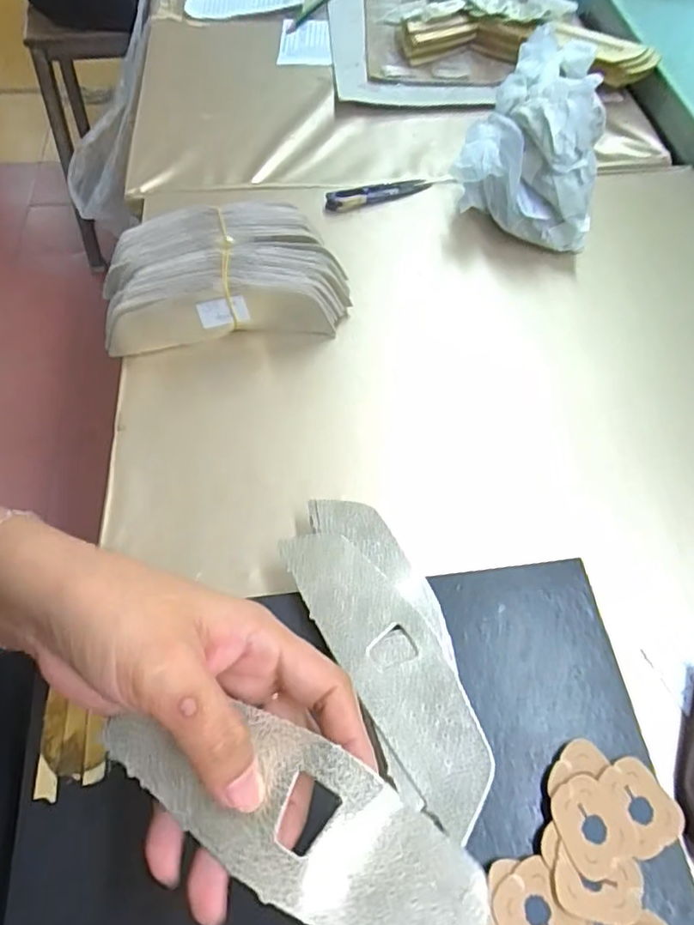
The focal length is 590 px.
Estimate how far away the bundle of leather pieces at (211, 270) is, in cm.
45.9
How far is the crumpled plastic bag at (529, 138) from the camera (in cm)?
51.5
